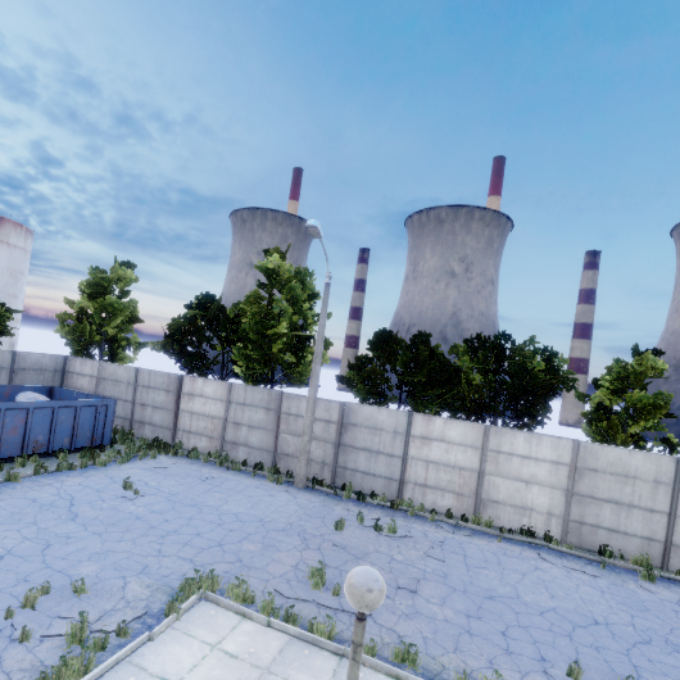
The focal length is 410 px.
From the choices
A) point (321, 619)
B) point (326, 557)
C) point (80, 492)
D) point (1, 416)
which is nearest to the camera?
point (321, 619)

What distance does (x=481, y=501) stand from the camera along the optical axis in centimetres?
1556

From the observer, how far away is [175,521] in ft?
37.4

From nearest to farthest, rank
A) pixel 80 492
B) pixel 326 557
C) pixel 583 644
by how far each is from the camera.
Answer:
1. pixel 583 644
2. pixel 326 557
3. pixel 80 492

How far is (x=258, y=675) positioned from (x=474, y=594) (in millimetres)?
6015

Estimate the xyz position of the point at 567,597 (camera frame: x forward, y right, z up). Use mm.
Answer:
(10631, 5872, -6706)

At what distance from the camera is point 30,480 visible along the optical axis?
12.8m

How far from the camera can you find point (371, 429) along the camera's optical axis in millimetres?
17179

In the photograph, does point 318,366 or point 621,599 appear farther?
point 318,366

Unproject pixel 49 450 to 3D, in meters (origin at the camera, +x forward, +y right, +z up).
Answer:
(15.34, -11.52, -4.44)

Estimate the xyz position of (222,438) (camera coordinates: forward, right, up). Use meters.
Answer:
(19.27, -5.71, -4.81)

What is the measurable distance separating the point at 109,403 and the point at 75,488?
19.1ft

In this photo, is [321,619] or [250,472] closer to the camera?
[321,619]

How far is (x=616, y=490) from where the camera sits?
1426 cm

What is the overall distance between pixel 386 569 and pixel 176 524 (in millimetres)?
6010

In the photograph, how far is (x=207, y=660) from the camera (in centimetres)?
629

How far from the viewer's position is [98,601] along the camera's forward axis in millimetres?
7291

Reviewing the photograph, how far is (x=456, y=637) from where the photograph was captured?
26.5ft

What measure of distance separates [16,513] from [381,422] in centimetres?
1251

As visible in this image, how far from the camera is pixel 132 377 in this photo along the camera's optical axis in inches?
840

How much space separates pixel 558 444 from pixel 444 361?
21.2 ft

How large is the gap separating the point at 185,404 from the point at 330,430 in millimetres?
7917

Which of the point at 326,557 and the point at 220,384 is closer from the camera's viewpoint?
the point at 326,557
